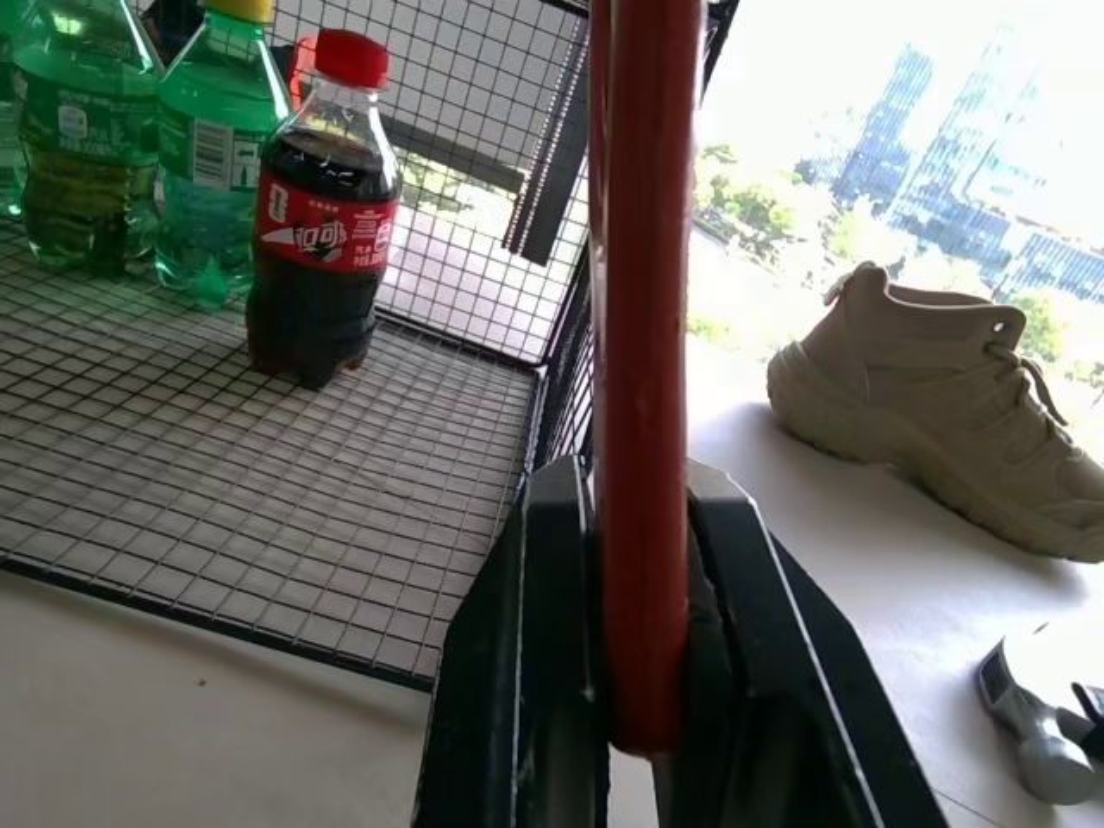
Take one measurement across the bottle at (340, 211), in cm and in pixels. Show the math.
True size ≈ 5.3 cm
Endpoints: (257, 202), (395, 217)
Size in the image = sqrt((395 - 257)^2 + (217 - 202)^2) = 139 px
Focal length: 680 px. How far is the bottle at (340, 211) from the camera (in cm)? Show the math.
Distance from the camera = focal length * true size / size in the image = 680 * 5.3 / 139 = 25.9 cm
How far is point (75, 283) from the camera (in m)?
0.32
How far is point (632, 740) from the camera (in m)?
0.06
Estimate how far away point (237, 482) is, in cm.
24.5
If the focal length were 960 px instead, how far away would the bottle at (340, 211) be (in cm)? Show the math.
Distance from the camera = focal length * true size / size in the image = 960 * 5.3 / 139 = 36.6 cm
